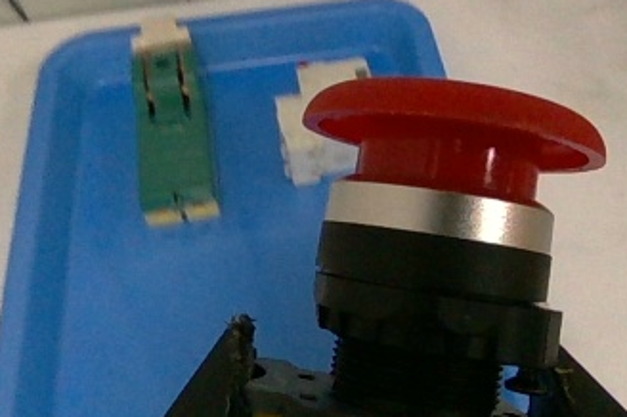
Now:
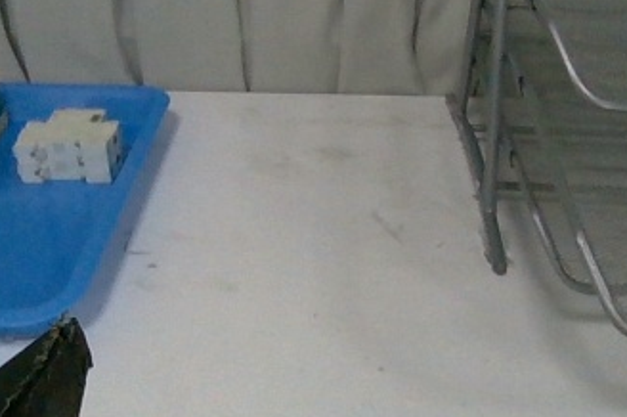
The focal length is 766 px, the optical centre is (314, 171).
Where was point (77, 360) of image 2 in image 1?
on the gripper
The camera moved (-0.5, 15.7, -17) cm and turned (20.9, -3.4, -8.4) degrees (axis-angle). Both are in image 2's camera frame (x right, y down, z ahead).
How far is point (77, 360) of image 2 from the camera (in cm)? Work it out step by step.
Same point in image 1: it moves with the camera, so can't triangulate
Depth: about 9.8 cm
